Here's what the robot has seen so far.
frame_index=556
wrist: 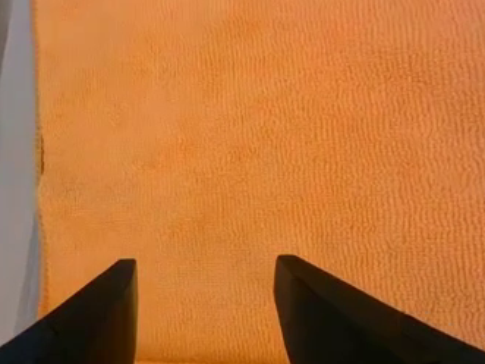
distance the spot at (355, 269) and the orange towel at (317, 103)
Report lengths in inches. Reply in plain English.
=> Just about 2.7 in.
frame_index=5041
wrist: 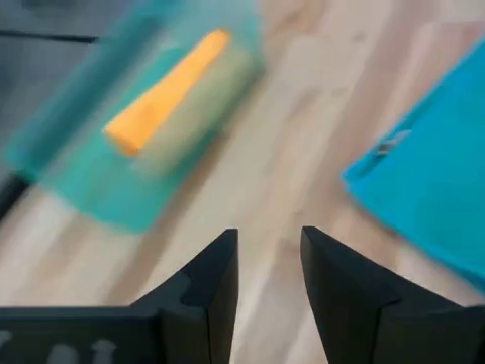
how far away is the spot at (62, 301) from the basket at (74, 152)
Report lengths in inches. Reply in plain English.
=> Roughly 7.3 in in a straight line.
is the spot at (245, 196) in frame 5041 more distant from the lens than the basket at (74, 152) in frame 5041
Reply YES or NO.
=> NO.
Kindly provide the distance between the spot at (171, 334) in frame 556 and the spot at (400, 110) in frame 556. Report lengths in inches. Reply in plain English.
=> 5.2 in
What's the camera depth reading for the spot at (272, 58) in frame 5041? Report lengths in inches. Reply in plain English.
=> Looks like 14.8 in.
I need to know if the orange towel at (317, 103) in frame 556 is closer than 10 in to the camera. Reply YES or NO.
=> YES.
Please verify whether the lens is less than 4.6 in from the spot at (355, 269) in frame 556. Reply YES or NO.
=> NO.
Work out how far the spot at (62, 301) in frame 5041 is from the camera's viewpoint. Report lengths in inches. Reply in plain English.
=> I'd estimate 11.4 in.
